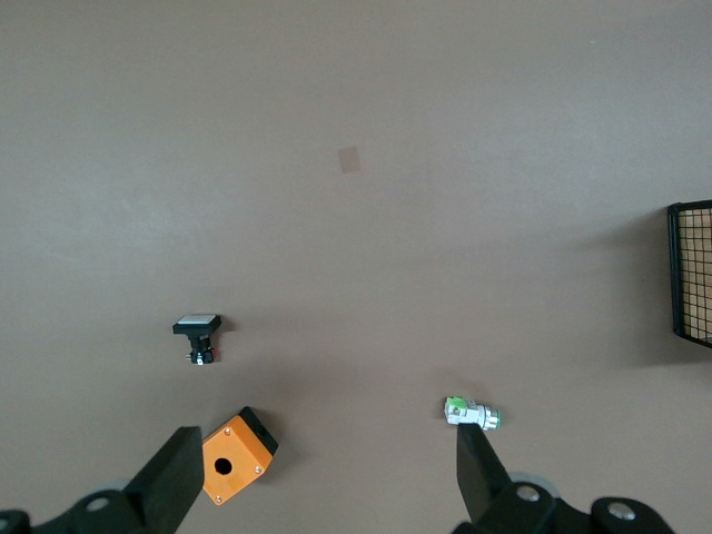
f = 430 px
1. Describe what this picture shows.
A robot gripper's dark jaws reach over a plain grey surface with a few small parts and the edge of a mesh container on it.
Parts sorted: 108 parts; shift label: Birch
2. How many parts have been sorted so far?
108 parts
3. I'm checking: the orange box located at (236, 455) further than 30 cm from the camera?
yes
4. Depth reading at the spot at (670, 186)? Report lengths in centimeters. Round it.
50 cm
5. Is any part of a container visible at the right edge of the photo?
Yes, part of one is visible there.
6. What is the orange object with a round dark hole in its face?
A small box-like block with a black base
